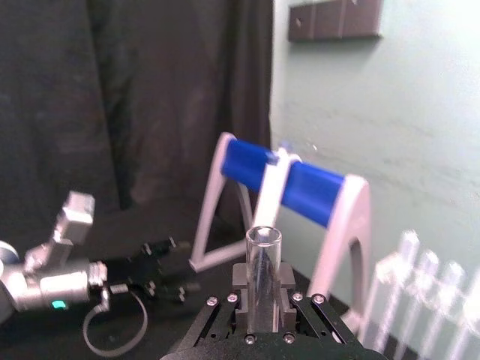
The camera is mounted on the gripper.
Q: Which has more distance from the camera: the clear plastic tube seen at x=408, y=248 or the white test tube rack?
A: the white test tube rack
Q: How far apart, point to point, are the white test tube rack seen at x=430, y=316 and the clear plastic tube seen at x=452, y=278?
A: 55.0 cm
